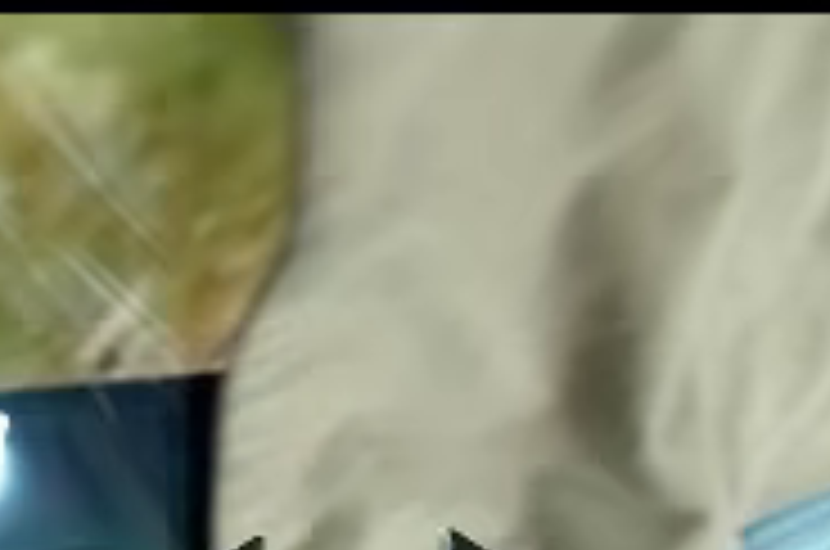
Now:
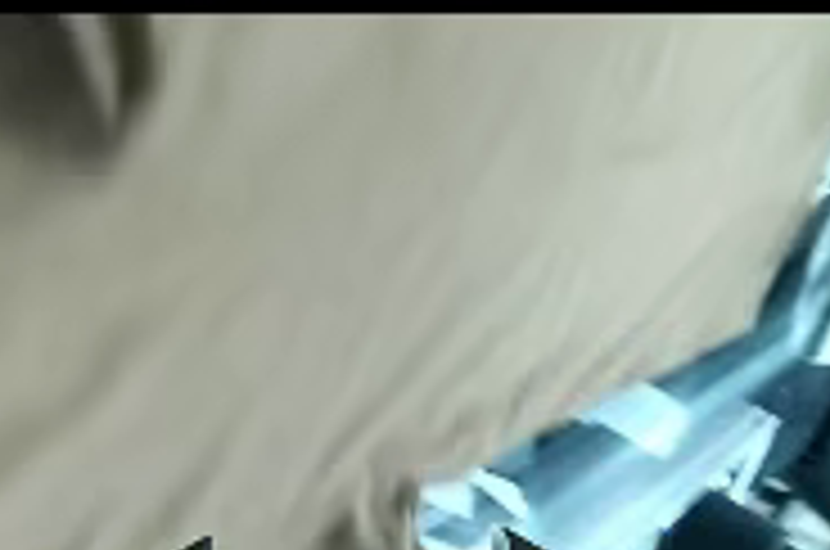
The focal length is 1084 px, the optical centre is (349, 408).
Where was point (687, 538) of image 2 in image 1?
out of view
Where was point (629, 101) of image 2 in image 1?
out of view
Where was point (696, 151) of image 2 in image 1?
out of view
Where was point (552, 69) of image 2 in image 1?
out of view
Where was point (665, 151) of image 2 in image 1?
out of view
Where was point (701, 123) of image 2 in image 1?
out of view
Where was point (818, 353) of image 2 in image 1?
out of view
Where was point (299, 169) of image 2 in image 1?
out of view
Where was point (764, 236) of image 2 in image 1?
out of view
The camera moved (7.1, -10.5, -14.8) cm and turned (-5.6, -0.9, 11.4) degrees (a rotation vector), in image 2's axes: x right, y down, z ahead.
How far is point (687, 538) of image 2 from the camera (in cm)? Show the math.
Same point in image 1: out of view, so can't triangulate
Depth ≈ 79.7 cm
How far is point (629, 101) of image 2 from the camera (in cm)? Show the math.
Same point in image 1: out of view, so can't triangulate
Depth ≈ 41.3 cm
